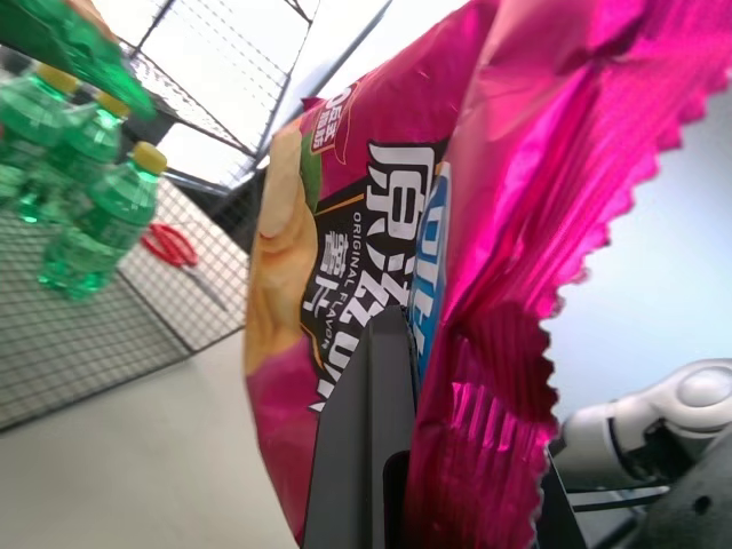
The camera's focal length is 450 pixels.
Query: Distance from point [464, 342] to point [456, 26] (centimeters)?
Result: 6.4 cm
Query: Where along the depth axis is point [32, 286], counting from the camera (centimeters)?
Result: 38.9 cm
Query: Which of point [443, 146] and point [464, 342] is at the greater distance from the camera?
Result: point [443, 146]
Query: Tell which is farther away: point [579, 36] or point [101, 302].
Result: point [101, 302]
Query: Need depth of point [456, 26] from the camera. Answer in centimeters.
Result: 8.6 cm
